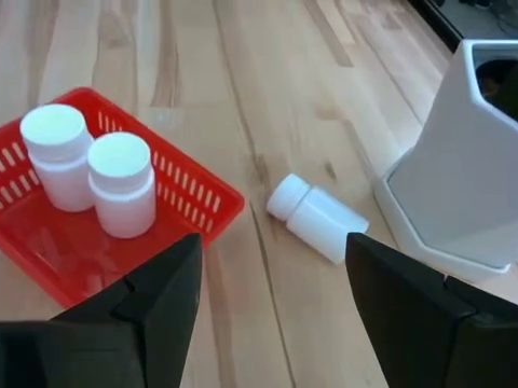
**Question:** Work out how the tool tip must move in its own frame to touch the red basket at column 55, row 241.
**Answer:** Left by 14.4 cm, down by 6.1 cm and forward by 11.7 cm.

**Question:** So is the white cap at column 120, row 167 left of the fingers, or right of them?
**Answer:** Left.

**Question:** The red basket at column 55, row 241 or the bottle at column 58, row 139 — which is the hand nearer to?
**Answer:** The bottle.

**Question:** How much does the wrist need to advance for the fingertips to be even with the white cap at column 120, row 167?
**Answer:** 9.7 cm.

